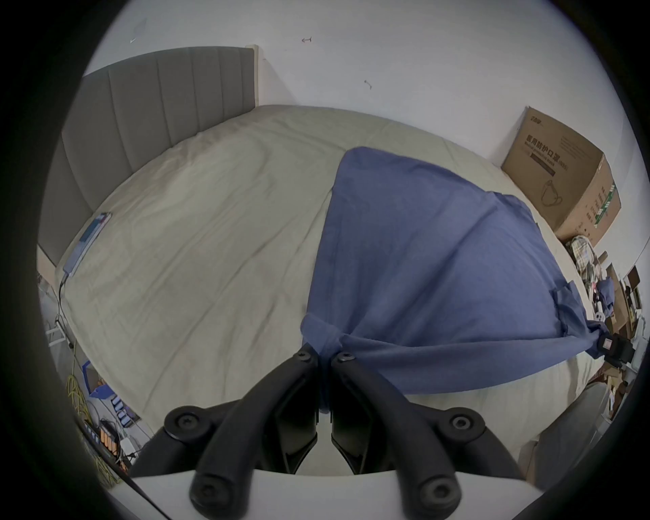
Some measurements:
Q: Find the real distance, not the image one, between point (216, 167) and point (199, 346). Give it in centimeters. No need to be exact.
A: approximately 32 cm
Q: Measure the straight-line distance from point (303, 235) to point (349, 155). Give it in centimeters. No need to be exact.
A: approximately 24 cm
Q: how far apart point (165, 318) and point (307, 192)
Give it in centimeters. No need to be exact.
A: approximately 23 cm
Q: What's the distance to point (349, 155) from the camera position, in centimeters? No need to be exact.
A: approximately 35 cm
